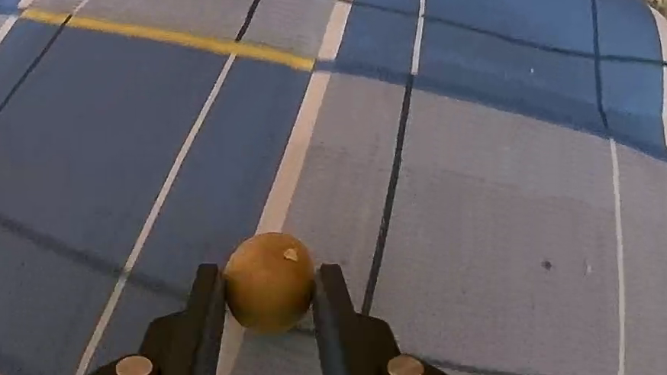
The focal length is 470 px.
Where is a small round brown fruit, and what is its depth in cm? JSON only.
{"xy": [271, 273], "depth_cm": 11.2}
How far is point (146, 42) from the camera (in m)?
0.208
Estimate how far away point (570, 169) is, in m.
0.157
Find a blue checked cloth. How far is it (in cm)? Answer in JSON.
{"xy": [614, 211], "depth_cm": 14.5}
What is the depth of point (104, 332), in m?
0.133
